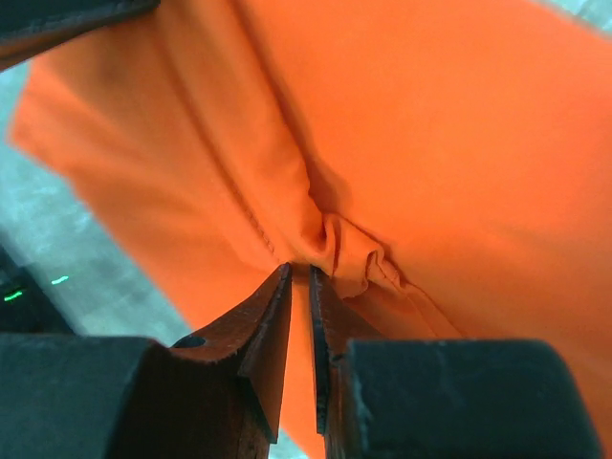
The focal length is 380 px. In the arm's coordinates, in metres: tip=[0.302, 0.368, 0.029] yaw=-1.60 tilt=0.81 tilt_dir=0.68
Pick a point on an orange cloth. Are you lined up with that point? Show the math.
Orange cloth: at (415, 148)
Going straight down, the gripper lands at: (303, 272)
Offset right in the image ≈ 0.041 m
Offset up in the image ≈ 0.050 m
Image right, in the arm's axes = (cos(yaw), sin(yaw)) = (cos(-1.60), sin(-1.60)) = (-0.029, -1.000)
Image up, in the arm's axes = (-sin(yaw), cos(yaw)) = (1.000, -0.029)
Move = offset right · image right + offset up · image up = 0.041 · (-0.029, -1.000) + 0.050 · (1.000, -0.029) = (0.049, -0.042) m
New position = tip + move = (0.302, 0.368) + (0.049, -0.042) = (0.351, 0.326) m
Length of the move = √(0.049² + (-0.042)²) = 0.065 m
Lined up (within 0.02 m)? 0.065 ≥ 0.02, so no
